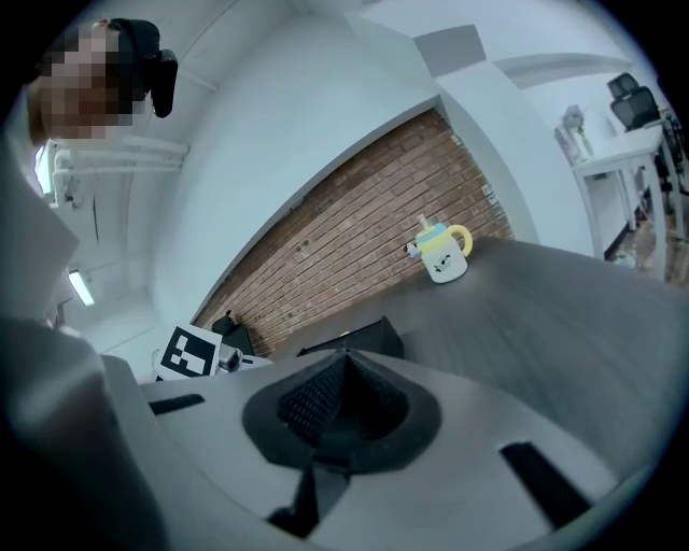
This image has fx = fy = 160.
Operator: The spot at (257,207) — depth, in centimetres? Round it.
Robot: 89 centimetres
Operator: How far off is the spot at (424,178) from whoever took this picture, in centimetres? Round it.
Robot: 70 centimetres
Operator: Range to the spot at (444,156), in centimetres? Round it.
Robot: 64 centimetres
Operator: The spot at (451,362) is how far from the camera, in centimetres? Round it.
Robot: 20 centimetres
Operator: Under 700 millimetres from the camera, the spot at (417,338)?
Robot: Yes
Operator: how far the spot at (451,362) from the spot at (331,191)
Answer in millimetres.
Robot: 917 millimetres
